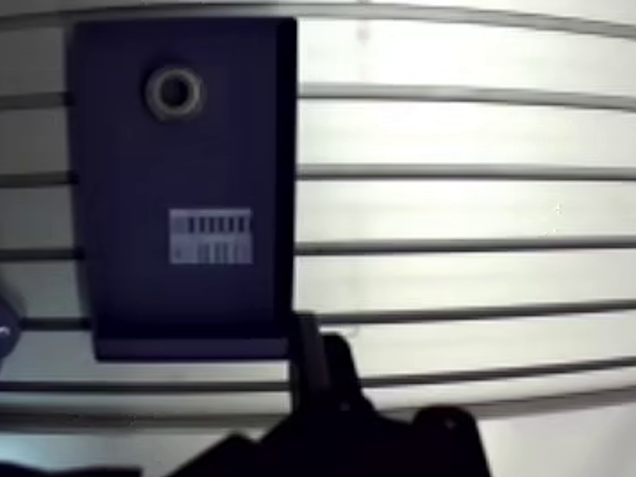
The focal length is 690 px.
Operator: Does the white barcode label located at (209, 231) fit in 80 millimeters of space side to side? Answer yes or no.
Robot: Yes.
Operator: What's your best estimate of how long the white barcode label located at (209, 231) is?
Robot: 51 millimeters.
